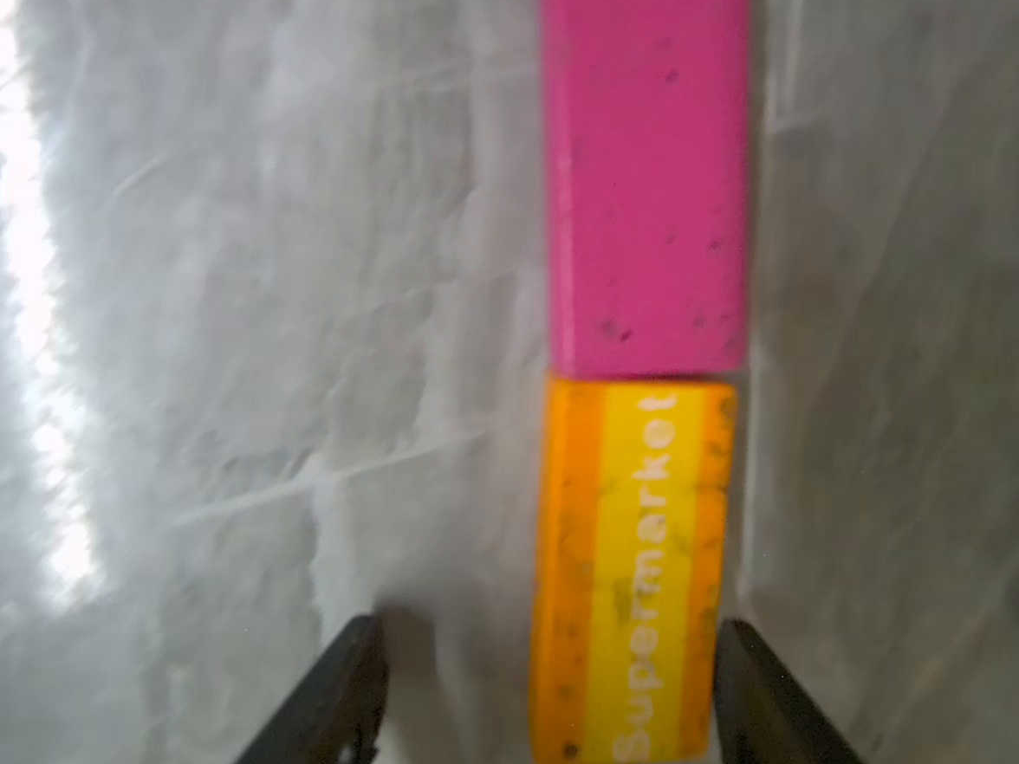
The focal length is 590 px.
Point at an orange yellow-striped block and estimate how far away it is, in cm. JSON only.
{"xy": [638, 442], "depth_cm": 8.8}
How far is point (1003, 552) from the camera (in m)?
0.118
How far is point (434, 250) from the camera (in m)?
0.094
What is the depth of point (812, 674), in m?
0.113
